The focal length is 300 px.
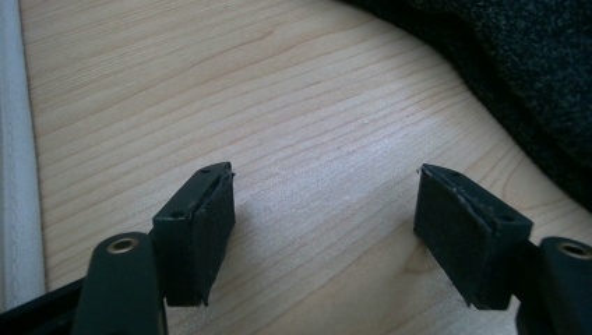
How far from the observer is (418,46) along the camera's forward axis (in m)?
0.217

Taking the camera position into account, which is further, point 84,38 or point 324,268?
point 84,38

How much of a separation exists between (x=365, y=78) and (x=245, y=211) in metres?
0.122

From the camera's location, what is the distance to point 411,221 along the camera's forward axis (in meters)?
0.154

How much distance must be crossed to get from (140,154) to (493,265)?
0.471ft

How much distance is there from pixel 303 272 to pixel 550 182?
140mm

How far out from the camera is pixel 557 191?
0.157m

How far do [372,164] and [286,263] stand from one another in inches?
2.94

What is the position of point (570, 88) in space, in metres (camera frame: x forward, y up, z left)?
(0.159, 0.042, -0.145)

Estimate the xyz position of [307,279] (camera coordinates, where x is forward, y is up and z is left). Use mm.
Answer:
(130, -48, -5)

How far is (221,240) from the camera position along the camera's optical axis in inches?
3.45

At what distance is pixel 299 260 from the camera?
135 millimetres

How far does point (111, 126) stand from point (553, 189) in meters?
0.229

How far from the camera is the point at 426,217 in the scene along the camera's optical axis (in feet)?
0.351

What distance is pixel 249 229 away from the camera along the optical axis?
0.137 metres

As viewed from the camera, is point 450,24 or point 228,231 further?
point 450,24

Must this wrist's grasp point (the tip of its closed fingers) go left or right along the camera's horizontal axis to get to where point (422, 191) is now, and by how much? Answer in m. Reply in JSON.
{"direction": "right", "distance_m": 0.038}

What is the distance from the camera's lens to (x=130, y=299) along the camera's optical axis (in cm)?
4.9

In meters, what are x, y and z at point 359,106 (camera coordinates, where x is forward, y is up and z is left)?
(0.191, 0.038, -0.040)

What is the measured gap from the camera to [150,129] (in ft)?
0.517

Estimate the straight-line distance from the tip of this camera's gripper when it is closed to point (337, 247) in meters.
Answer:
0.048

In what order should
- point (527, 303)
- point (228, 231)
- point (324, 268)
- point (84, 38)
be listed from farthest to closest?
point (84, 38), point (324, 268), point (228, 231), point (527, 303)

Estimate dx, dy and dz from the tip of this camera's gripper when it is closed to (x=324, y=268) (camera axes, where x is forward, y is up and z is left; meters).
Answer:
(0.023, -0.038, -0.003)

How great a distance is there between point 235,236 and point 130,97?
0.104m

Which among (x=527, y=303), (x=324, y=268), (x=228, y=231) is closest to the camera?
(x=527, y=303)

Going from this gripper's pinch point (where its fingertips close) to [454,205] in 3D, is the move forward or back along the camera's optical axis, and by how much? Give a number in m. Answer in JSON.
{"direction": "back", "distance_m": 0.028}
